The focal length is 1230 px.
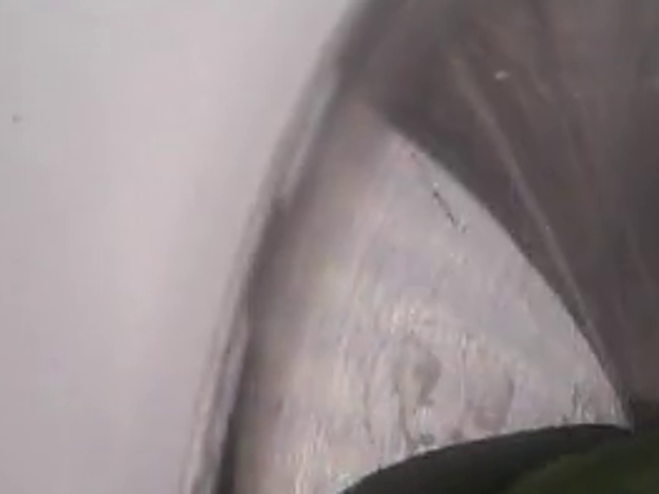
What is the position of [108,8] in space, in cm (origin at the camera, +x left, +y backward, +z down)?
(2.6, -14.7, -2.8)

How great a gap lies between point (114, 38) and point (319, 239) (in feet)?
0.129

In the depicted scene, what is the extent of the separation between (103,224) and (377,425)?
50 millimetres

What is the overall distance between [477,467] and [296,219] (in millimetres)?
47

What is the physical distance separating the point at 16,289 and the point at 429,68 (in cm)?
7.6

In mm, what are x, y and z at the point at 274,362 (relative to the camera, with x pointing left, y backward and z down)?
(7, -160, 15)

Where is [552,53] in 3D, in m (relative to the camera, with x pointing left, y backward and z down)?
(-0.037, -0.205, -0.032)

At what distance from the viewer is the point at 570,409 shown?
19.9cm

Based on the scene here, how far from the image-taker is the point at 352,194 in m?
0.172

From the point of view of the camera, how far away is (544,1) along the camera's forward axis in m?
0.205

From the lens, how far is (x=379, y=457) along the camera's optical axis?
17.0 centimetres

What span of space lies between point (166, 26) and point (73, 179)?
2.4 centimetres

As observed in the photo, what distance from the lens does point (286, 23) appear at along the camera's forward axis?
168 millimetres

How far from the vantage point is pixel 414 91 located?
18.2 cm

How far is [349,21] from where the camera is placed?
0.576ft

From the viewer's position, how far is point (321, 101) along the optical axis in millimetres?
170

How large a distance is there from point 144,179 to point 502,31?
0.074m

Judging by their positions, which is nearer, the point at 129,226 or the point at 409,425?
the point at 129,226

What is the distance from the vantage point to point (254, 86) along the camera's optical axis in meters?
0.163

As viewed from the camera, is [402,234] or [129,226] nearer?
[129,226]
